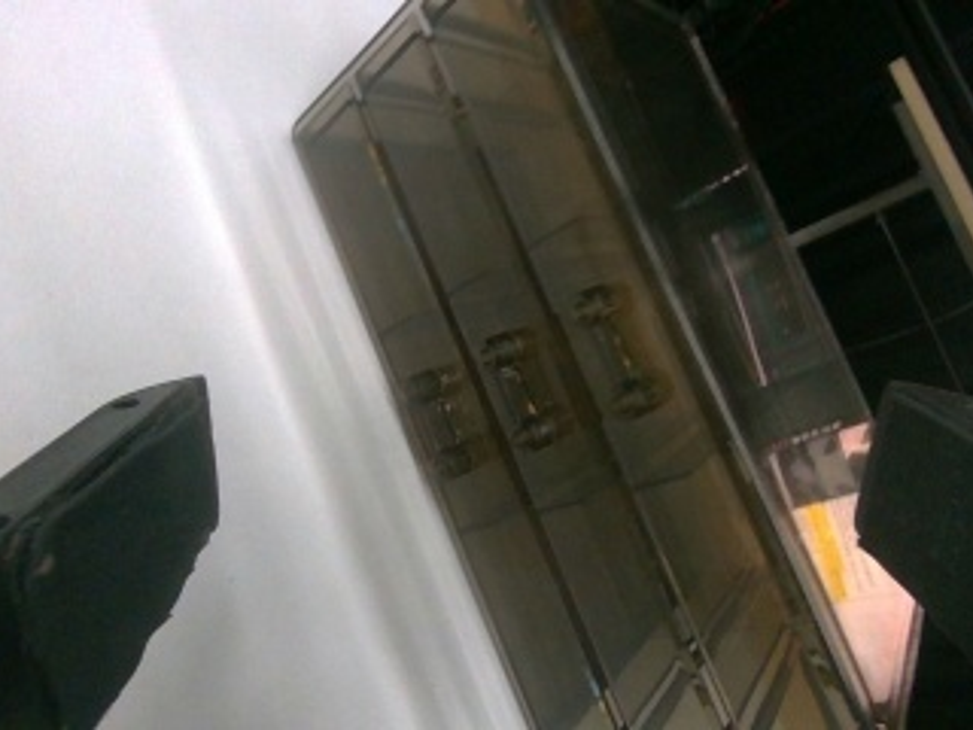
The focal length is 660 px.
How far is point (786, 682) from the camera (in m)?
0.17
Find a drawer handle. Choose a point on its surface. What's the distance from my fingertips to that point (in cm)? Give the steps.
Where the fingertips would meet: at (519, 403), depth: about 11.2 cm
Drawer handle: at (637, 390), depth: about 16.7 cm
Ahead = object depth - fingertip depth = 16.7 - 11.2 = 5.5 cm
Right of the fingertips: about 3.4 cm
Down from the fingertips: about 0.0 cm
Total distance = sqrt(ahead^2 + right^2 + down^2) = sqrt(5.5^2 + 3.4^2 + 0.0^2) = 6.5 cm
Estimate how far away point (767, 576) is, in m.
0.16
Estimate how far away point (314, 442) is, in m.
0.20
